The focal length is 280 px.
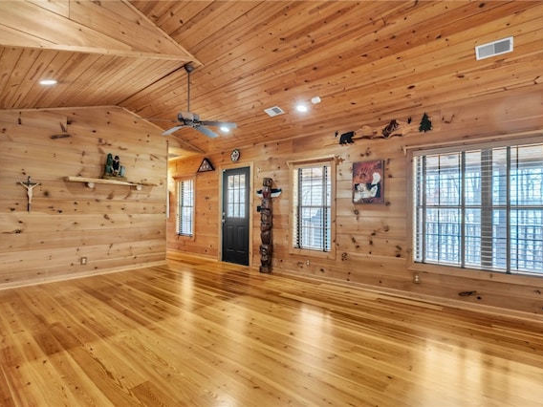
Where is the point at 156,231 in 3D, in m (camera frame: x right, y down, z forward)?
(-2.51, 0.62, 6.31)

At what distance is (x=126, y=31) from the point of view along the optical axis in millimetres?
3214

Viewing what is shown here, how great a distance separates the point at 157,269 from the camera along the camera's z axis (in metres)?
5.82

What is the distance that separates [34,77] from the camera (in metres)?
3.54

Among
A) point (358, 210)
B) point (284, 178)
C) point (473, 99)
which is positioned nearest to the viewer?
point (473, 99)

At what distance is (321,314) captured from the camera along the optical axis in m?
3.37

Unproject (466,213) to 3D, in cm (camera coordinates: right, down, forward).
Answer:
(257, 13, 362)

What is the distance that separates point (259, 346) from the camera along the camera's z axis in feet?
8.48

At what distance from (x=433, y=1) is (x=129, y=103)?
5128mm

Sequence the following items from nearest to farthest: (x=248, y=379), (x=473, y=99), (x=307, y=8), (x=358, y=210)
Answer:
1. (x=248, y=379)
2. (x=307, y=8)
3. (x=473, y=99)
4. (x=358, y=210)

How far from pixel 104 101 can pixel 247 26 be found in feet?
11.4

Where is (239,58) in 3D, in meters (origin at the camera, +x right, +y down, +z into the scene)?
(-0.40, -1.87, 3.67)

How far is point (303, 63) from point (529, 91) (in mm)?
2645

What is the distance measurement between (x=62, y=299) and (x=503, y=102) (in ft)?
20.5

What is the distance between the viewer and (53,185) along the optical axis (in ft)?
16.4

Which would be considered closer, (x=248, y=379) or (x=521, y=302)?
(x=248, y=379)

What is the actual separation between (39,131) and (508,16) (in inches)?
255

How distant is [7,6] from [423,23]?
12.0ft

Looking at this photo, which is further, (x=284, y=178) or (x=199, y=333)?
(x=284, y=178)

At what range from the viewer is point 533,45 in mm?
2673

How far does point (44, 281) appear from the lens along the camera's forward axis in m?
4.87

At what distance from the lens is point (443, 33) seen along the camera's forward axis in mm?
2757

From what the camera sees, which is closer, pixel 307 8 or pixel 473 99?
pixel 307 8
